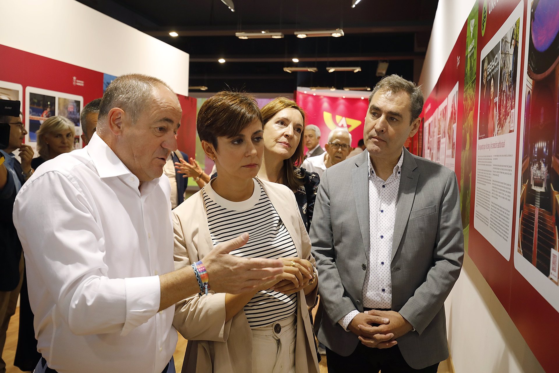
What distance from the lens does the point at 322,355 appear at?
402 centimetres

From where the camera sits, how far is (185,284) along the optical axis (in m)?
1.19

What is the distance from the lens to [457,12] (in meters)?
3.68

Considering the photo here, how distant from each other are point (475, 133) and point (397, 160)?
0.76 m

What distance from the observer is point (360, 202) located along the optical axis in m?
1.96

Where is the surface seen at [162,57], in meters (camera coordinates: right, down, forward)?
(-1.85, -2.03, 6.60)

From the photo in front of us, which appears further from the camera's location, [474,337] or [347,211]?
[474,337]

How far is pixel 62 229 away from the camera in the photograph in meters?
1.12

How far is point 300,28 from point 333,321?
30.3 ft

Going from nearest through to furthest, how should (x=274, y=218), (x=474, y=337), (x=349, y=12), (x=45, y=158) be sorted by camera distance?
(x=274, y=218) → (x=474, y=337) → (x=45, y=158) → (x=349, y=12)

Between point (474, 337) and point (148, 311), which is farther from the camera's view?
point (474, 337)

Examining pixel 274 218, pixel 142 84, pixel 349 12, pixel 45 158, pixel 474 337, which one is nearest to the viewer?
pixel 142 84

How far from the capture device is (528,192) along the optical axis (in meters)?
1.41

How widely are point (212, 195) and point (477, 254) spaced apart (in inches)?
61.2

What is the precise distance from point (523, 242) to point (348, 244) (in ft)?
2.37

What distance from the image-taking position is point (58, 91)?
15.2ft

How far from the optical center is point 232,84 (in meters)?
16.8

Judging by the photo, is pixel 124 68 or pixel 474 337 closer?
pixel 474 337

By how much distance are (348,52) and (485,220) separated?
1146 cm

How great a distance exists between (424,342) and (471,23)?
206cm

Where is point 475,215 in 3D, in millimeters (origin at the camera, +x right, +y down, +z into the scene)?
(1118, 165, 2383)

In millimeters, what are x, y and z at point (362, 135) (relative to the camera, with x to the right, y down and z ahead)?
(2155, -1319, 10930)

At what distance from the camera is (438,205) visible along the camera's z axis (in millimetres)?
1877
